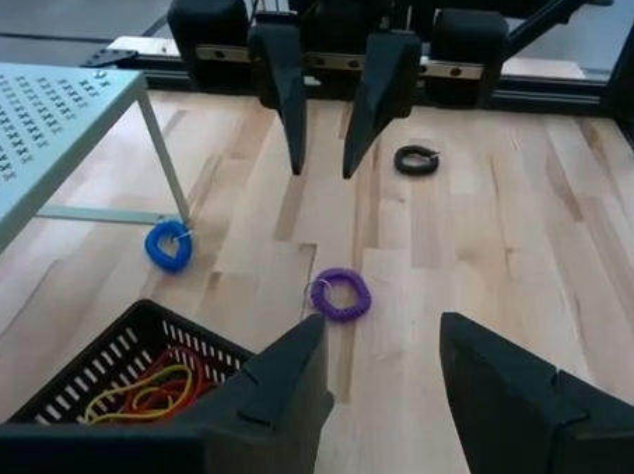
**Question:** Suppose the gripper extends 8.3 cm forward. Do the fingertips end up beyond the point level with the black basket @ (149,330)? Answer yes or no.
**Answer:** No

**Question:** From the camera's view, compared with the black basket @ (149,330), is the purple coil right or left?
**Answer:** Right

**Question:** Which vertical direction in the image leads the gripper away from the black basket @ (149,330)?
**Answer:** Up

